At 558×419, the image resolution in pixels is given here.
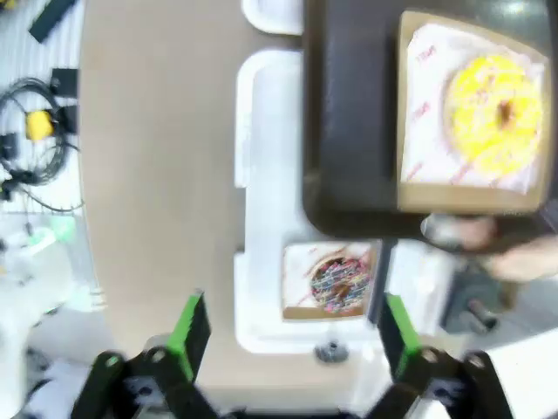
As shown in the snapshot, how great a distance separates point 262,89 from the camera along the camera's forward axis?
383 mm

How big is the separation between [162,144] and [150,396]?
37.5 cm

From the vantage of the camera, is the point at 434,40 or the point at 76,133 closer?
the point at 434,40

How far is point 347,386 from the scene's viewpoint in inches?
22.65

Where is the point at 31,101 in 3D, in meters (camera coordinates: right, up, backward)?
(-0.516, 0.240, -0.480)

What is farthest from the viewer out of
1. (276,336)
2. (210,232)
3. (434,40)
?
(276,336)

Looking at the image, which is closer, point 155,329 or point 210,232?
point 210,232

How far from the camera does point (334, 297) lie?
451mm

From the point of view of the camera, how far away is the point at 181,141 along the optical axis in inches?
16.14

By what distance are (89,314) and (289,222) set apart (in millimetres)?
1639

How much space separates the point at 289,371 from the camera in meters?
0.55

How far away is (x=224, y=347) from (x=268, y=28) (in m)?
0.50

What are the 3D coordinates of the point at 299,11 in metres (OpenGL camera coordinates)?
(0.025, 0.265, -0.349)

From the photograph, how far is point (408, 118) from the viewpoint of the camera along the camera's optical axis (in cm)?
24.1

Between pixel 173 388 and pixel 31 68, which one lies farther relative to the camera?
pixel 31 68

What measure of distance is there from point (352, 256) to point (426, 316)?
22.0 centimetres

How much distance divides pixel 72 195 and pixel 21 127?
0.675ft

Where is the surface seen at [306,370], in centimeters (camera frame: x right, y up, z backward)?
(5.0, -29.0, -55.0)

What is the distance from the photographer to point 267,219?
0.44m

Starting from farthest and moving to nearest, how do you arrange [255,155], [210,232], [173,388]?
[210,232] > [255,155] > [173,388]

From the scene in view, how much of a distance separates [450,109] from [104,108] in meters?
0.43

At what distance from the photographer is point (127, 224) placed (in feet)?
1.44

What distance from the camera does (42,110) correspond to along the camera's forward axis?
47.4 cm
